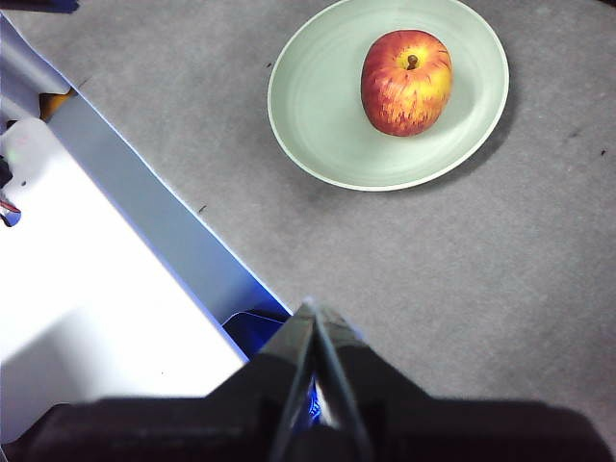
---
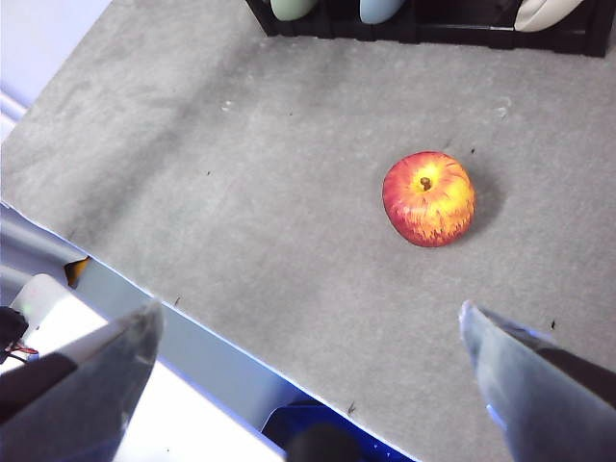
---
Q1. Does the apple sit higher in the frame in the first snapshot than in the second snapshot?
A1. Yes.

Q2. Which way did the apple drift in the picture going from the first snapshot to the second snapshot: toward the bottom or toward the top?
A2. Toward the bottom.

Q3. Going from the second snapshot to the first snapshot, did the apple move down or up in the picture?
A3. Up.

